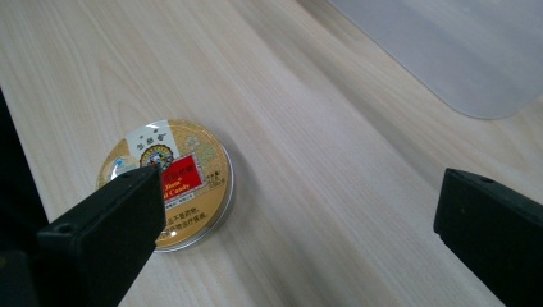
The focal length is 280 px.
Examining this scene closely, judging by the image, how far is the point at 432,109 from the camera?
0.566 ft

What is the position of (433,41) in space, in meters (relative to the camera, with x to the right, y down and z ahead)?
(0.113, -0.078, 0.192)

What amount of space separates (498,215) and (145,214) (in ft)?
0.29

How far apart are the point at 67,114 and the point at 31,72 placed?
0.182ft

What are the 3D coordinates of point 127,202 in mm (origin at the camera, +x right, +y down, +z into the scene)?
(-35, 12, 68)

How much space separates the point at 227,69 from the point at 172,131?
67mm

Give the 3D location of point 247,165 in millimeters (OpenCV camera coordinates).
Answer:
(-14, 7, 168)

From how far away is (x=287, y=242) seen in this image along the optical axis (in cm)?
15.0

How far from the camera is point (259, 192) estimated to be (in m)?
0.16

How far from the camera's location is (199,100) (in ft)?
0.62

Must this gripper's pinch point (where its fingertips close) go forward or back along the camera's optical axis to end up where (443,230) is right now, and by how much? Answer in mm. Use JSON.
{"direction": "back", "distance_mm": 28}

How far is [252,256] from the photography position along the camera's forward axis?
0.15 m

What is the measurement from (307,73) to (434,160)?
0.10m

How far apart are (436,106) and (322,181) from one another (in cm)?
8.7

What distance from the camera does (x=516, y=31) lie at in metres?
0.19

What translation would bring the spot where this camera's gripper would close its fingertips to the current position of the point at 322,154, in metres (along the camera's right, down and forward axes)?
(0.022, -0.006, 0.055)

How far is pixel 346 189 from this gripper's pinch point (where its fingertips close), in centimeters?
5.8

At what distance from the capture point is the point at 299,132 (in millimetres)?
174

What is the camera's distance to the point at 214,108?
0.18 metres

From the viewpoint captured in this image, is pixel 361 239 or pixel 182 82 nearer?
pixel 361 239

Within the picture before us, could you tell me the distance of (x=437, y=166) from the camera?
15.9 centimetres

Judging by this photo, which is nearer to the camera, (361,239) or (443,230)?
(443,230)

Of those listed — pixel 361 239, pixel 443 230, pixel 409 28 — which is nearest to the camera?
pixel 443 230

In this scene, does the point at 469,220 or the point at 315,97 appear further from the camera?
the point at 315,97

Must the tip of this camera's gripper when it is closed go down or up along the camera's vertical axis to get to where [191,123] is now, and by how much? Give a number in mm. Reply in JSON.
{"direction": "up", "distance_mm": 23}

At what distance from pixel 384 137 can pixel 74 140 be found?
20.0 cm

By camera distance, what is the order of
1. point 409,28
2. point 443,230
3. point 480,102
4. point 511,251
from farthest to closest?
point 409,28, point 480,102, point 443,230, point 511,251
